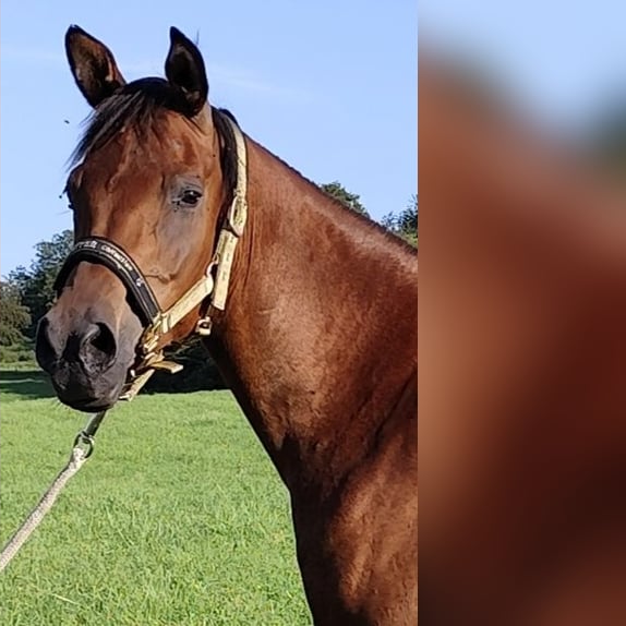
[request] What's the z-distance of the lead rope from the camera? Reply in plain English.
[reply] Around 2.65 m.
